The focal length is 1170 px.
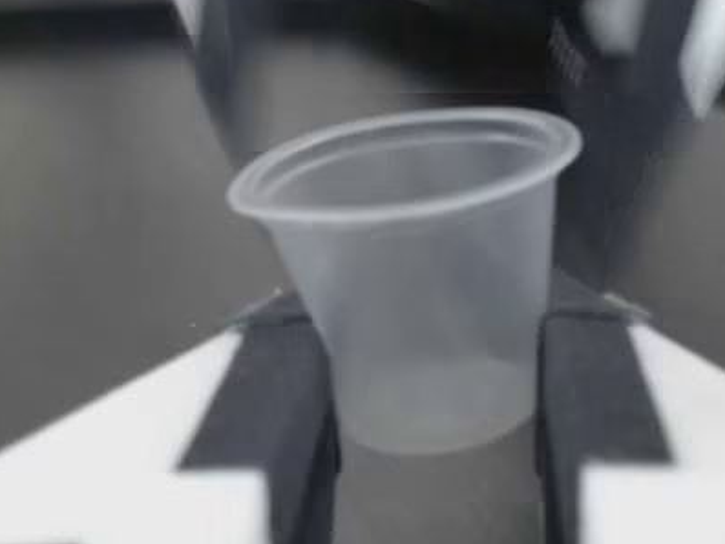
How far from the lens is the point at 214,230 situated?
47.8 centimetres

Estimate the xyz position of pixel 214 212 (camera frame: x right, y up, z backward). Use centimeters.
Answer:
(-6.1, 2.5, -49.0)

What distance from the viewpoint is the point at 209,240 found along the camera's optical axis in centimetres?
47.3

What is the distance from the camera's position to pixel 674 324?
397mm

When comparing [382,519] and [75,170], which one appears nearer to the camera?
[382,519]

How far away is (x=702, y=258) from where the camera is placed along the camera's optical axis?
0.427m

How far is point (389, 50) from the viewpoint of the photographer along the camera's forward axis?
1.952 feet

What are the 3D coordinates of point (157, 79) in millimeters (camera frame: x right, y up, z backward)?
(-104, 98, -602)

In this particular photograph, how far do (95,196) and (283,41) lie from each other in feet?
0.527

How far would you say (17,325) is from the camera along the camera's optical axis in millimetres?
437

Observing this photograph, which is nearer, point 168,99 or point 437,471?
point 437,471

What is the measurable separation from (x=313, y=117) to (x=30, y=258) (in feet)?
0.483

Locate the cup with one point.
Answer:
(413, 280)

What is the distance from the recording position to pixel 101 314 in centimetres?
43.7

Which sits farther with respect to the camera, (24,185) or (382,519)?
(24,185)

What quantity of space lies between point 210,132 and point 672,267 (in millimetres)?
232

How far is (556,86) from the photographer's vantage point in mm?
542

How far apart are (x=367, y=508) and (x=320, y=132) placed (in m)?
0.235
